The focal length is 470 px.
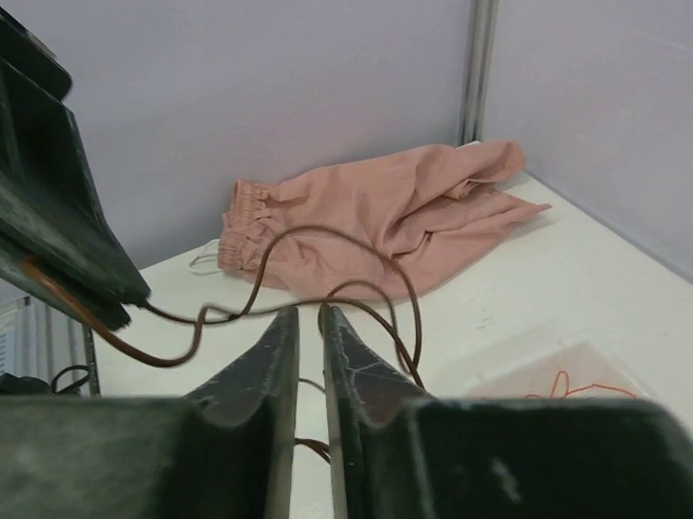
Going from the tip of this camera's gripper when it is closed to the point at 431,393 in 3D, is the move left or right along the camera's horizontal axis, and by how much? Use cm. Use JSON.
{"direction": "right", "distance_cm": 10.4}

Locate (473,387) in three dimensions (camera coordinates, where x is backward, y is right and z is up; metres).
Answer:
(-0.438, 0.116, -0.118)

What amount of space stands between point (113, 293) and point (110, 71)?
56.1cm

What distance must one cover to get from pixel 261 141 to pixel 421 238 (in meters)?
0.28

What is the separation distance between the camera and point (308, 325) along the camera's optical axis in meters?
0.59

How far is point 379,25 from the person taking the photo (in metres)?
0.68

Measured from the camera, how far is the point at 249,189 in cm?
71.6

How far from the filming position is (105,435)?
0.103 feet

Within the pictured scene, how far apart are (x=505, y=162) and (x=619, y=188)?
0.16 metres

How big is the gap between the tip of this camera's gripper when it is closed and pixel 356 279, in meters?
0.44

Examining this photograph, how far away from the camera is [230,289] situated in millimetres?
647

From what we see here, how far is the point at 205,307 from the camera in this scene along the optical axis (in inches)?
24.56

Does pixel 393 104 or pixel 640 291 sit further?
pixel 393 104

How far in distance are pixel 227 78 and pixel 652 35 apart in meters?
0.51

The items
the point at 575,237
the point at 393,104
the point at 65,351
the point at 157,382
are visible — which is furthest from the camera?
the point at 393,104

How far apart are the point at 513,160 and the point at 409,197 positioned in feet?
0.62

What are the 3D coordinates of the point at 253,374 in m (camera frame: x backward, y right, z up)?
(-0.088, -0.018, -0.022)

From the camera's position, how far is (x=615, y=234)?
667 mm

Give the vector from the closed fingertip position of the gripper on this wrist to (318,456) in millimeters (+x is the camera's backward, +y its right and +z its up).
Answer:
(-327, -17, -185)

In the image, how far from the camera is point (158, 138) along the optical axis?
0.63m

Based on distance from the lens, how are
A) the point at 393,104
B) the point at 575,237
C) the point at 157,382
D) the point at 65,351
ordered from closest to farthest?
the point at 157,382
the point at 65,351
the point at 575,237
the point at 393,104

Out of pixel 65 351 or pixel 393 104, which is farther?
pixel 393 104

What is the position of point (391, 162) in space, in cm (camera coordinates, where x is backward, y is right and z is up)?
(-74.8, 7.0, 15.3)

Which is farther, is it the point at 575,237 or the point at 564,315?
the point at 575,237

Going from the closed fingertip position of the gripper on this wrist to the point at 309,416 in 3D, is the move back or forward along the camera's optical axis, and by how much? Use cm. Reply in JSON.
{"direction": "forward", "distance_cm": 35.7}

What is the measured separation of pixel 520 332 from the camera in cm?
56.4

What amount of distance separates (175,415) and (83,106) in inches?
25.46
